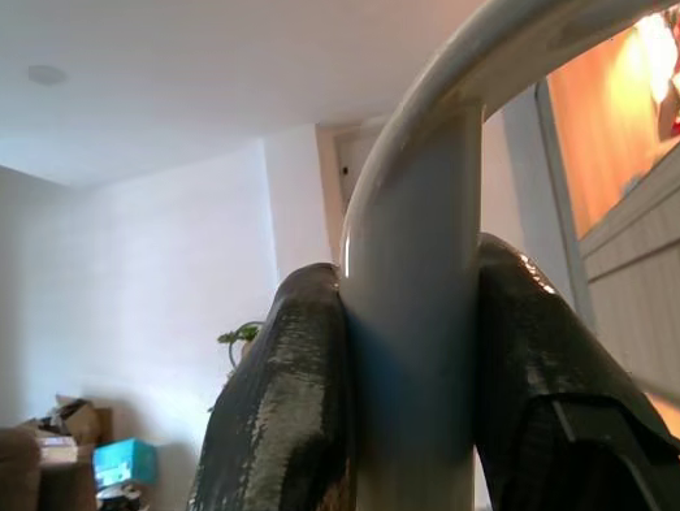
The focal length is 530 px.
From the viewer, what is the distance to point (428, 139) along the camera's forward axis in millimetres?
70

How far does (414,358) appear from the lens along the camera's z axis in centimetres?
7.4

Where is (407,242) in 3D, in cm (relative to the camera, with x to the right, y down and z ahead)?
(0.9, -0.2, 7.4)

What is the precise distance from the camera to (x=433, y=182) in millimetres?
73

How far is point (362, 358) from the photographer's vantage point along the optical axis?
0.077 m

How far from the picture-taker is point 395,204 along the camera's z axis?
0.073 meters

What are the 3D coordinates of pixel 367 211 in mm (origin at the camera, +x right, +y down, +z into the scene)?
(4, -6, 75)

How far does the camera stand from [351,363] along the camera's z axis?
0.078 meters

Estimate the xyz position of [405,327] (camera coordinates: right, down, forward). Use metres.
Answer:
(0.009, 0.010, 0.074)

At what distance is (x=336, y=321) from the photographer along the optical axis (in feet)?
0.241

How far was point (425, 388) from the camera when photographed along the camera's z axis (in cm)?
7.5

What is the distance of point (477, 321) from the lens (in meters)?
0.074
